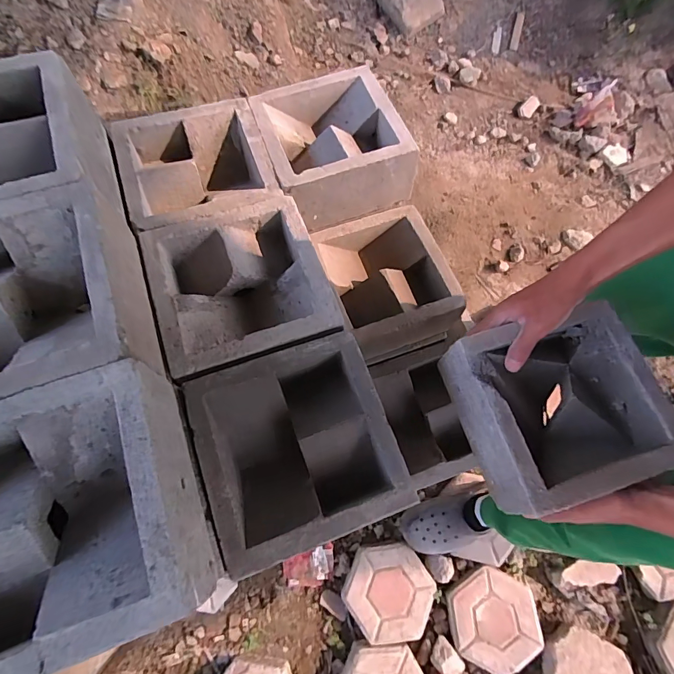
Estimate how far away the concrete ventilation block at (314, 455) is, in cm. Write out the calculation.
Endpoints: (204, 485), (385, 414)
Physical size ≈ 21.7 cm
Size in pixels = √((385 - 204)² + (485 - 414)²) = 194 px
Focal length ≈ 400 px
Depth = focal length × physical size / size in pixels = 400 × 21.7 / 194 = 44.7 cm
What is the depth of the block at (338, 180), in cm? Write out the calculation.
Endpoints: (315, 78), (367, 216)
Physical size ≈ 22.8 cm
Size in pixels = √((367 - 315)² + (216 - 78)²) = 147 px
Depth = focal length × physical size / size in pixels = 400 × 22.8 / 147 = 62.0 cm
